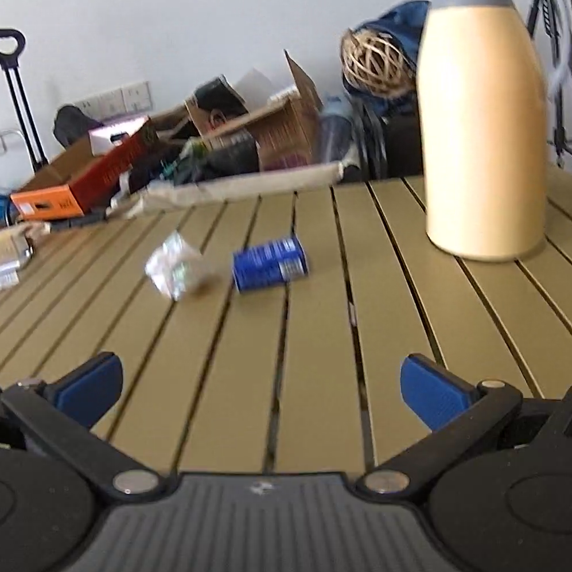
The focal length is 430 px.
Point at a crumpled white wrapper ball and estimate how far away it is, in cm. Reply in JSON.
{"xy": [178, 272], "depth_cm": 42.7}
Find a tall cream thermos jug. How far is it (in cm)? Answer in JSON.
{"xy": [483, 100], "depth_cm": 33.1}
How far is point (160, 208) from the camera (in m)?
0.78
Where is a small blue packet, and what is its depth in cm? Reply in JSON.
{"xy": [270, 264], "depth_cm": 43.3}
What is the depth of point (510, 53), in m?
0.31
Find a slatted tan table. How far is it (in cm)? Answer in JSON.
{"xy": [405, 301], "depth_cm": 36.4}
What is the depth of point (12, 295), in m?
0.56
